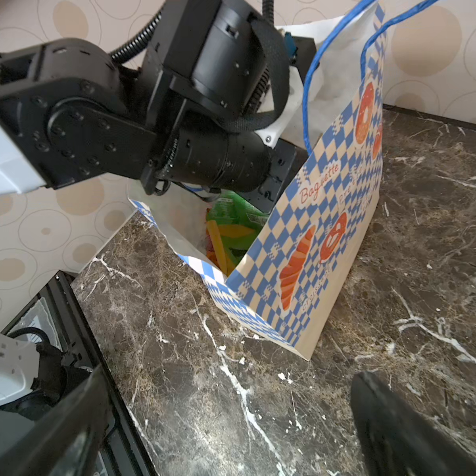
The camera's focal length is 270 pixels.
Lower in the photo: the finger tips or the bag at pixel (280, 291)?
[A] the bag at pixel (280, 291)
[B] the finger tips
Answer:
B
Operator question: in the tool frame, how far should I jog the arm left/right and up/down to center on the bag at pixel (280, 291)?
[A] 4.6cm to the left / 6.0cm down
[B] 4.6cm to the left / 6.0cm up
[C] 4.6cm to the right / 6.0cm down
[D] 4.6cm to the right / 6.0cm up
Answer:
C
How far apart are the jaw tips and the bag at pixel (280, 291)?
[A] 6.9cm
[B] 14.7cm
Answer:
B
